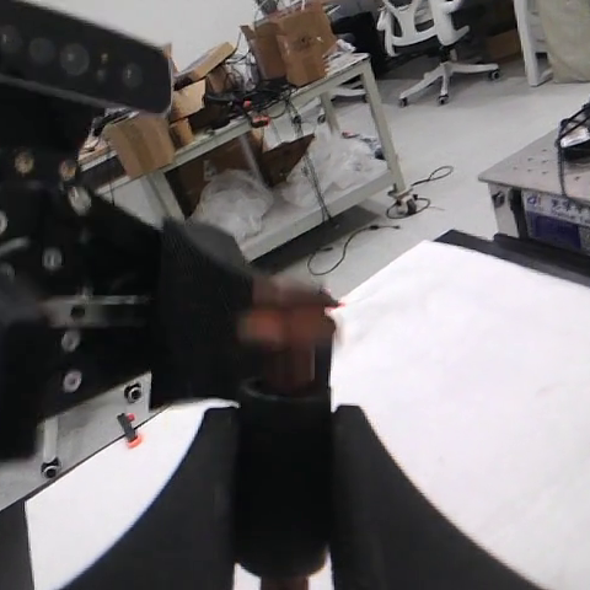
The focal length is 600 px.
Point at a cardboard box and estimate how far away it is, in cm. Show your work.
Location: (141, 141)
Endpoints: (117, 153), (168, 132)
Size in pixels = √((168 - 117)² + (153 - 132)²) = 55 px
Actual size ≈ 21.6 cm
Depth = focal length · actual size / size in pixels = 600 · 21.6 / 55 = 235.6 cm
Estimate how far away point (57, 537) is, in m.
0.606
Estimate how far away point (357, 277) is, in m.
2.355
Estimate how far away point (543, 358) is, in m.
0.553
